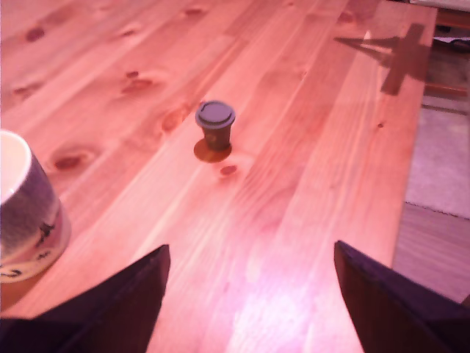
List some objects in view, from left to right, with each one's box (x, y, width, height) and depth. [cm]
1. white ceramic mug: [0, 130, 70, 153], 21.9 cm
2. small brown cup: [196, 101, 40, 50], 29.6 cm

